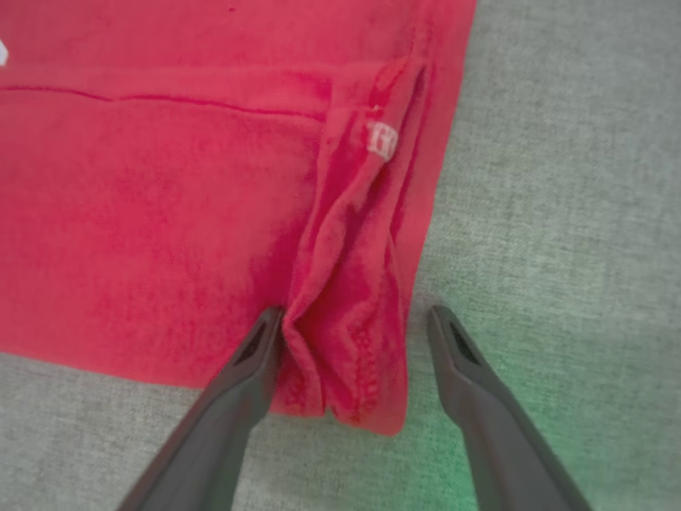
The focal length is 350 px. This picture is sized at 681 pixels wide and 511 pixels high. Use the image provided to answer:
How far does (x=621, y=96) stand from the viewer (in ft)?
0.329

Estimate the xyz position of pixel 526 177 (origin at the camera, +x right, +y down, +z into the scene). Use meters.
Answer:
(0.053, -0.022, 0.098)

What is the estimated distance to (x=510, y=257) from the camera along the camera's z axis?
0.315ft

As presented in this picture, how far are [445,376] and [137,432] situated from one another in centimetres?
9.0

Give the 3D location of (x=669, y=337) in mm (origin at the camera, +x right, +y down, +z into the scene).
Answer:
(92, 23, 92)

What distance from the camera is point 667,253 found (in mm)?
94

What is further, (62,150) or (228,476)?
(62,150)

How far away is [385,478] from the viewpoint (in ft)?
0.314

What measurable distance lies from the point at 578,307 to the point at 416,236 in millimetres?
49

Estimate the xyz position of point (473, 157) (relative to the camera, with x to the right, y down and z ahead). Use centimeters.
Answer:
(3.8, -2.8, 9.9)

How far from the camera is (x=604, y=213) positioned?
0.096m

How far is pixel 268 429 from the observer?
9.8 cm

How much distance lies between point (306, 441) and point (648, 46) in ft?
0.520

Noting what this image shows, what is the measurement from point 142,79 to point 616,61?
14.3cm

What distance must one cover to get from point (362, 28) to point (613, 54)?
0.078m

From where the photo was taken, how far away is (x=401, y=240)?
0.315 feet

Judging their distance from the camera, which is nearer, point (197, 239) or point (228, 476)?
point (228, 476)

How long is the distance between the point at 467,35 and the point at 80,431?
164mm

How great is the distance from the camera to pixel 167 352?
9.8cm

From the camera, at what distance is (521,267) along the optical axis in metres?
0.096
